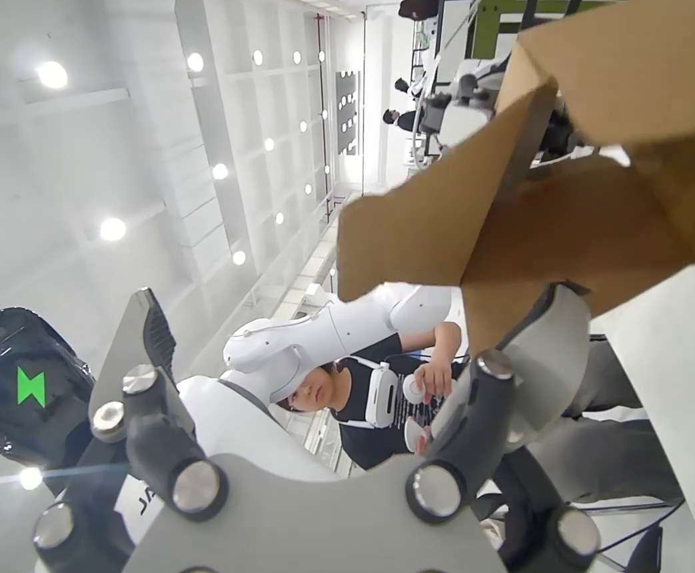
**How far does the camera sit from point column 107, row 101?**
349cm

**Point column 56, row 78 is how far from the camera?**
302cm

**Please give distance of point column 156, row 506 from point column 56, row 78.**
486cm

**If you stretched a string from point column 107, row 101 straight to point column 189, row 49, how long would it be?**
148cm

